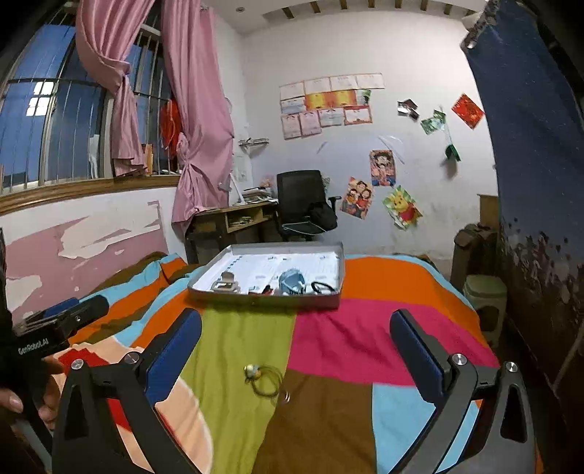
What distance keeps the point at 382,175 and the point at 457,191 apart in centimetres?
81.7

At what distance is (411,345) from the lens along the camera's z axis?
0.258 ft

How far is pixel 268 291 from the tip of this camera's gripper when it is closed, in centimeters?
34.6

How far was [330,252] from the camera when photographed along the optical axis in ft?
1.990

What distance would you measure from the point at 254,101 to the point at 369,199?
5.656 feet

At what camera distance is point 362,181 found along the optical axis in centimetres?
206.9

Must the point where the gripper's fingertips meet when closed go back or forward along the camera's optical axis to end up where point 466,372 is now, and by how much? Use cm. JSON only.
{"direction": "back", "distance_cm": 7.9}

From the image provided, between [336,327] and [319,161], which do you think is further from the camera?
[319,161]

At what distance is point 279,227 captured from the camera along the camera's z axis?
1.939 meters

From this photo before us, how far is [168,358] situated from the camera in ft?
0.229

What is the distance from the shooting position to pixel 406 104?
1.714 meters

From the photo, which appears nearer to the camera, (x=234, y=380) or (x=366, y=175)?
(x=234, y=380)

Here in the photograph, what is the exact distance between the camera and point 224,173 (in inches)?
70.38

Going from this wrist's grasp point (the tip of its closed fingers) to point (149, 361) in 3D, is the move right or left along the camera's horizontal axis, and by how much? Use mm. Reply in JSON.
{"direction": "left", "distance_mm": 53}

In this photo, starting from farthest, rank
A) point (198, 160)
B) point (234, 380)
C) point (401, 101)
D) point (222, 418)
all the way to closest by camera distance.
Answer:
point (401, 101)
point (198, 160)
point (234, 380)
point (222, 418)

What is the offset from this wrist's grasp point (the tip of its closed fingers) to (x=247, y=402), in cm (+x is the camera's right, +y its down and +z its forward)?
(-7.2, 20.1, 14.7)

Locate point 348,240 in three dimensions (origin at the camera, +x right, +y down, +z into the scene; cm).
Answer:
(55.2, -5.4, 225.2)

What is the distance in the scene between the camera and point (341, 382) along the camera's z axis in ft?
0.961

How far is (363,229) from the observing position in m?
2.174

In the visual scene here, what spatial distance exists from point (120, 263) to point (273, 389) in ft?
3.616

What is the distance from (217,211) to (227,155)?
0.803 m

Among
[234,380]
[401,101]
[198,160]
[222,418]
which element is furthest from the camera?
[401,101]

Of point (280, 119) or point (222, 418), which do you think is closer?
point (222, 418)

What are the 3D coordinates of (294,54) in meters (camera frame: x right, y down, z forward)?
(0.005, -2.239, 1.897)

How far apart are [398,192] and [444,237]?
667mm

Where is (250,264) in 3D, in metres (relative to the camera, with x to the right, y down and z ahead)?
(-0.116, 0.050, 0.599)

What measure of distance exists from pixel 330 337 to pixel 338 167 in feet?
6.650
